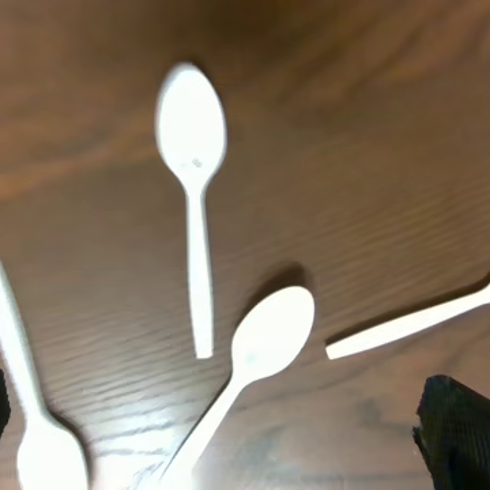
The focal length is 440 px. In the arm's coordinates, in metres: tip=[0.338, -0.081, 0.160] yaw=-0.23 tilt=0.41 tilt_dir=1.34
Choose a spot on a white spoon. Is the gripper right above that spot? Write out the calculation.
White spoon: pixel (52, 463)
Where the gripper would land: (211, 295)
Offset right in the image ≈ -0.099 m
Offset up in the image ≈ -0.106 m
Image right, in the arm's axes = (cos(yaw), sin(yaw)) = (cos(-0.23), sin(-0.23)) = (0.974, -0.228)
Image up, in the arm's axes = (-sin(yaw), cos(yaw)) = (0.228, 0.974)
Move = offset right × image right + offset up × image up = -0.099 × (0.974, -0.228) + (-0.106) × (0.228, 0.974) = (-0.121, -0.081) m
Goal = tip + move = (0.338, -0.081) + (-0.121, -0.081) = (0.217, -0.162) m
Distance to move = √((-0.121)² + (-0.081)²) = 0.146 m
Lined up (within 0.02 m)? 0.146 ≥ 0.02, so no
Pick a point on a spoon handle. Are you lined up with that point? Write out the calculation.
Spoon handle: pixel (396, 328)
Where the gripper would land: (211, 295)
Offset right in the image ≈ 0.111 m
Offset up in the image ≈ -0.019 m
Image right, in the arm's axes = (cos(yaw), sin(yaw)) = (cos(-0.23), sin(-0.23)) = (0.974, -0.228)
Image up, in the arm's axes = (-sin(yaw), cos(yaw)) = (0.228, 0.974)
Move = offset right × image right + offset up × image up = 0.111 × (0.974, -0.228) + (-0.019) × (0.228, 0.974) = (0.104, -0.044) m
Goal = tip + move = (0.338, -0.081) + (0.104, -0.044) = (0.442, -0.125) m
Distance to move = √(0.104² + (-0.044)²) = 0.113 m
Lined up (within 0.02 m)? 0.113 ≥ 0.02, so no
